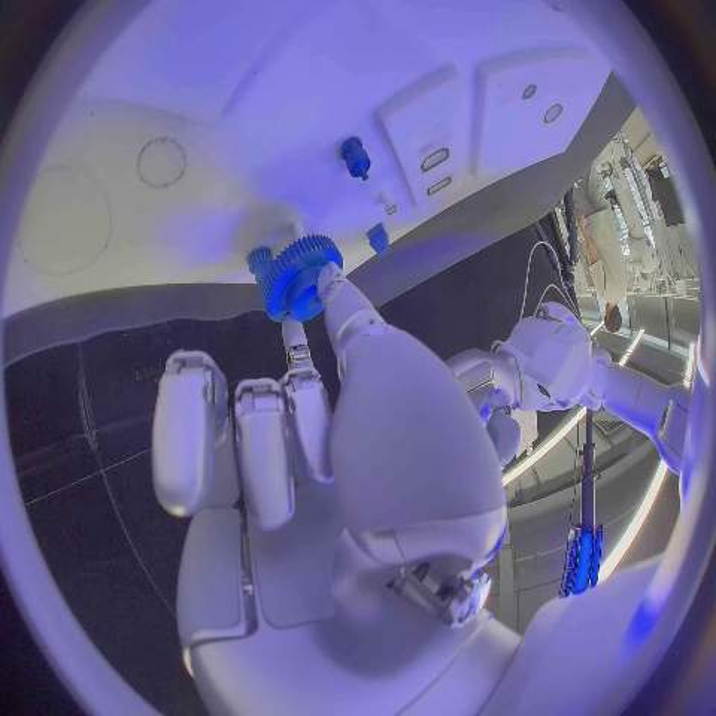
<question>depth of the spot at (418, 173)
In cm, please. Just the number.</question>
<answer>12.7</answer>
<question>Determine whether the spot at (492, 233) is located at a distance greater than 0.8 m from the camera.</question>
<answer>nope</answer>
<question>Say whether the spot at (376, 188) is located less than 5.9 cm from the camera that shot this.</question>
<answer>nope</answer>
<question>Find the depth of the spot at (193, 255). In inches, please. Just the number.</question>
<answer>4.3</answer>
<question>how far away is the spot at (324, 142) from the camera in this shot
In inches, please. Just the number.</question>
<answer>3.4</answer>
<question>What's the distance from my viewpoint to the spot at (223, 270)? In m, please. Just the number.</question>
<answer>0.147</answer>
